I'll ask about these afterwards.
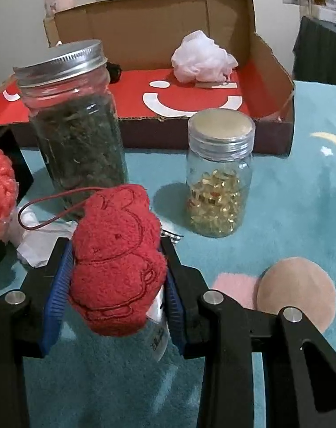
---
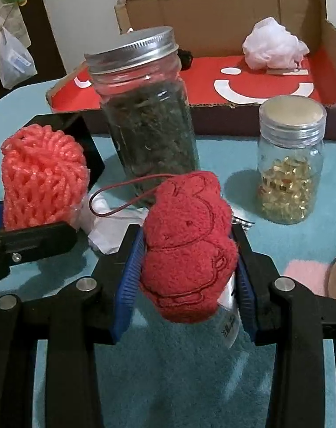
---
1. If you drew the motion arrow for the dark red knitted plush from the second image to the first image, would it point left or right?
left
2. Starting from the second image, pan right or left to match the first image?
right
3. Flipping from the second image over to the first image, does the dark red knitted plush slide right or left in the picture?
left
